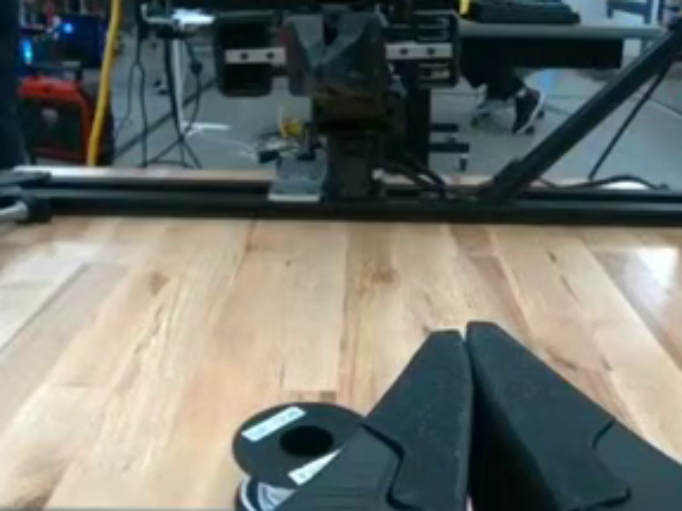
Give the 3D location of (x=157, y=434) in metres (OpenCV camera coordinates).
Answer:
(-0.101, 0.099, 0.438)

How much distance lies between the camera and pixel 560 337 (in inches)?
21.40

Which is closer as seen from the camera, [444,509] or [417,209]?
[444,509]

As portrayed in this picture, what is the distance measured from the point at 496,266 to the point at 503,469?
605 millimetres

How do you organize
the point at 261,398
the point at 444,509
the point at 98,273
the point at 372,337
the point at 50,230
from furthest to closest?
the point at 50,230 > the point at 98,273 > the point at 372,337 > the point at 261,398 > the point at 444,509

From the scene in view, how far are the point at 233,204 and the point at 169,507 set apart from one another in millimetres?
448

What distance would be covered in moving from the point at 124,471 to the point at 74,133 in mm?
3571

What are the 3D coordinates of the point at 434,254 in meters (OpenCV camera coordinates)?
(0.087, -0.001, 0.703)

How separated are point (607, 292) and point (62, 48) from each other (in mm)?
4268

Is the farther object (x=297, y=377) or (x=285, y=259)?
(x=285, y=259)

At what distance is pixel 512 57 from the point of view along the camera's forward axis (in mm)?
1167

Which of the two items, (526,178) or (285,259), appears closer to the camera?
(285,259)

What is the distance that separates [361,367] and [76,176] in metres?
0.508

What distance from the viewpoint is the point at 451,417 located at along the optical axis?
0.074m

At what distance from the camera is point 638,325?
1.851ft

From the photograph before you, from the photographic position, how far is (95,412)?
1.508 feet

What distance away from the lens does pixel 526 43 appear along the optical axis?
1.161 m

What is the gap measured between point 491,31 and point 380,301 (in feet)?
2.226

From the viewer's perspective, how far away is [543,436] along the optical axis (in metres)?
0.070

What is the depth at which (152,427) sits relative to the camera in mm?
443

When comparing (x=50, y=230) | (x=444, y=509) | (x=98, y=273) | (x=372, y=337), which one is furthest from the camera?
(x=50, y=230)

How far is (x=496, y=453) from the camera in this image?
81mm

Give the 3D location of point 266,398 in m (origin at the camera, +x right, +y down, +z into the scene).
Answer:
(-0.044, 0.086, 0.472)
